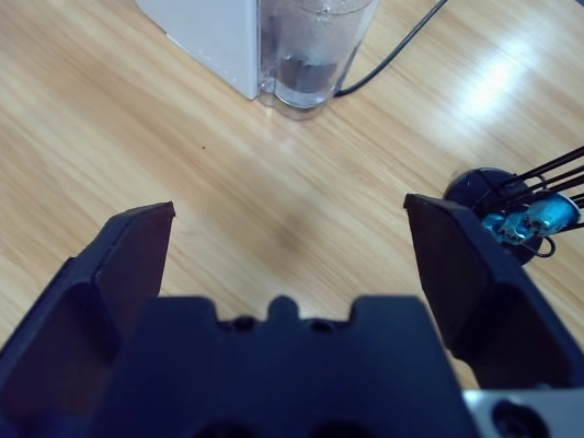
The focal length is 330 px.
> The surface at (140, 200) vs the surface at (562, 8), which is nearer the lens?
The surface at (140, 200)
> Depth-wise, which is further back, the surface at (462, 223) or the surface at (428, 91)?
The surface at (428, 91)
> What's the depth of the surface at (334, 93) in this frame? Give it in centimetres.
35.0 centimeters
> What is the distance between the surface at (334, 93) and the surface at (309, 202), measured point to point? Give it in centimetres.
12.0 centimeters
